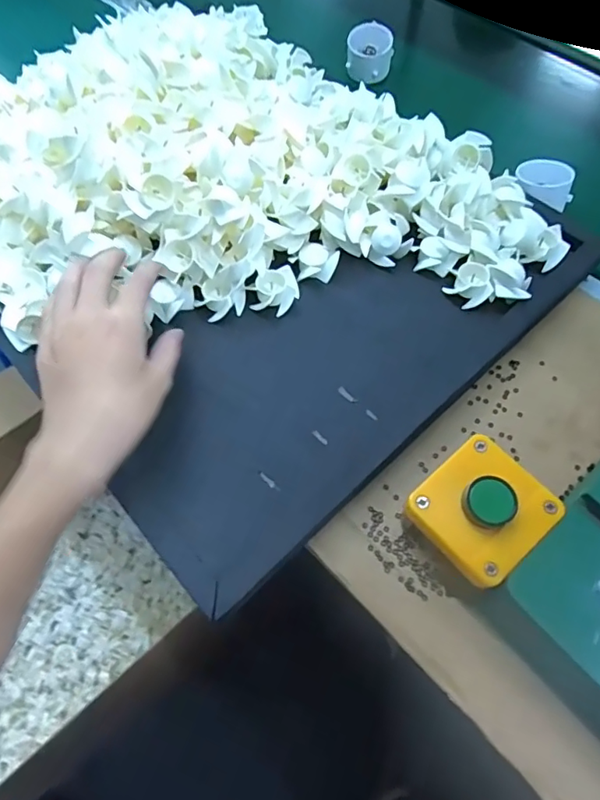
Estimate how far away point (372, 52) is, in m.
0.590
